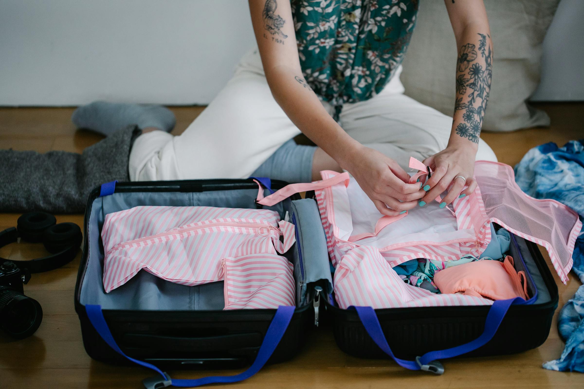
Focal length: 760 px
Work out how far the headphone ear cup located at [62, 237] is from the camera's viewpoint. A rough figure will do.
roughly 51 inches

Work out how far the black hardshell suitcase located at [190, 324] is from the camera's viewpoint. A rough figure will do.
roughly 41 inches

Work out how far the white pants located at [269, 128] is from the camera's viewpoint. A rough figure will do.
roughly 55 inches

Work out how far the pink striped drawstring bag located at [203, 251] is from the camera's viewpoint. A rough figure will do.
roughly 46 inches

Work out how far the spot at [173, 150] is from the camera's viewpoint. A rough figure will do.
roughly 55 inches

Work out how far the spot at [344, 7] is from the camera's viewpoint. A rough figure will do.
roughly 53 inches

